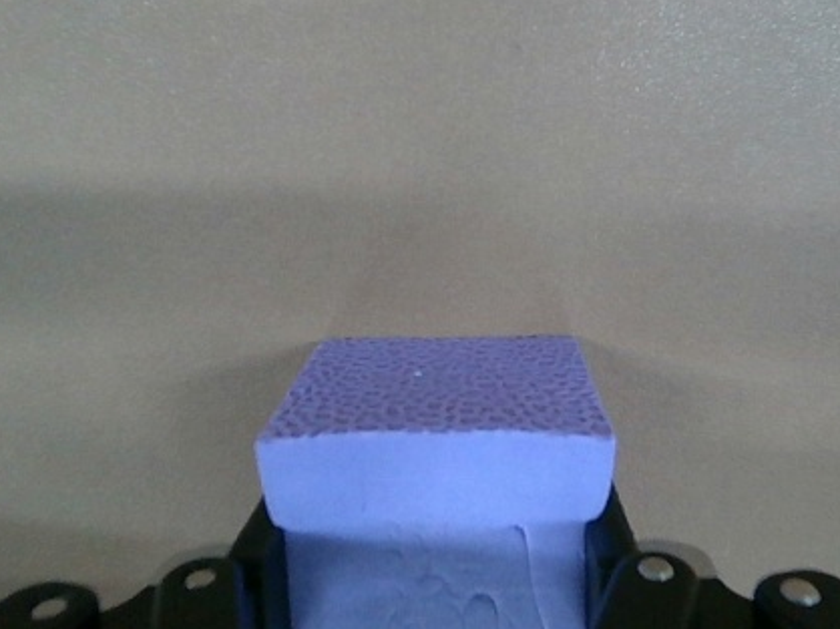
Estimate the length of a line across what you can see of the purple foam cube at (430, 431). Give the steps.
Actual size ≈ 5.6 cm
Opposite edges: (257, 438), (609, 424)
Size in the image = √((609 - 257)² + (438 - 424)²) = 352 px
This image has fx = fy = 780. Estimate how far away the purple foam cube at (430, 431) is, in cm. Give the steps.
Depth = focal length × actual size / size in the image = 780 × 5.6 / 352 = 12.4 cm
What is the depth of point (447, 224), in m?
0.181
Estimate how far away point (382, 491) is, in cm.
12.2
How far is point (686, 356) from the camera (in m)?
0.189
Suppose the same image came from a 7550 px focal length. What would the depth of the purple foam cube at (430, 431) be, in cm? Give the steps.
Depth = focal length × actual size / size in the image = 7550 × 5.6 / 352 = 120.1 cm
